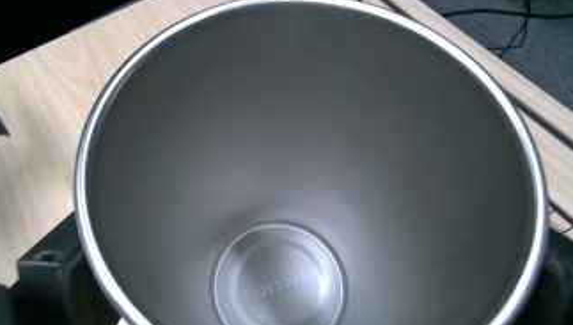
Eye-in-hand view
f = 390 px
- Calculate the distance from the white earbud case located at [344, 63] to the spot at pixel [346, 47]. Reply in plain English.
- I can't spot any white earbud case.
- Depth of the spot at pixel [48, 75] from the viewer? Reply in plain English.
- Around 38.8 centimeters.
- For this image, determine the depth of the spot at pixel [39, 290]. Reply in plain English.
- About 6.1 centimeters from the camera.
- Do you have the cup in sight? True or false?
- true
